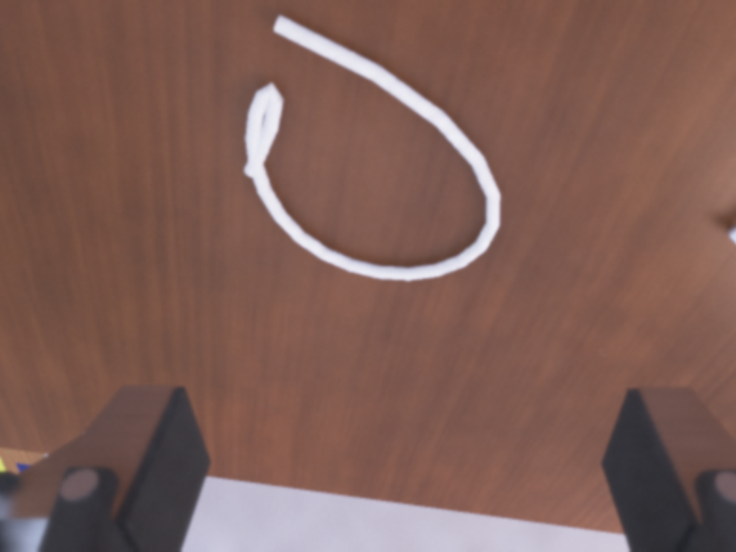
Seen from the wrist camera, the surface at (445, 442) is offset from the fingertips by 0.9 inches to the right.
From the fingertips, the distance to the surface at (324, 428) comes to 8.0 inches.
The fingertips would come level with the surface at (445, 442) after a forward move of 4.7 inches.
